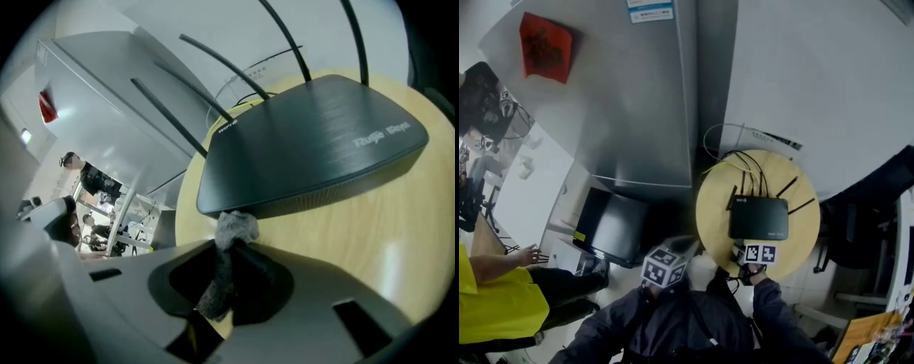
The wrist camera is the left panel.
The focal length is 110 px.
Taking depth into account, the small grey cloth near (235,226) and the spot at pixel (199,222) are 0.091 meters apart.
From the spot at pixel (300,241) to the spot at pixel (145,119) it is 0.437 meters.
From the spot at pixel (153,191) to the spot at pixel (146,104) it is 0.454 meters.
Along the camera's viewing axis, the small grey cloth near (235,226) is 0.101 meters out.
Comparing the spot at pixel (199,222) with the spot at pixel (153,191), the nearer to the camera is the spot at pixel (199,222).
The real-world distance between the spot at pixel (268,203) and the spot at pixel (241,228) is approximately 0.040 meters.
Relative to the camera, the spot at pixel (145,119) sits at a depth of 0.265 meters.
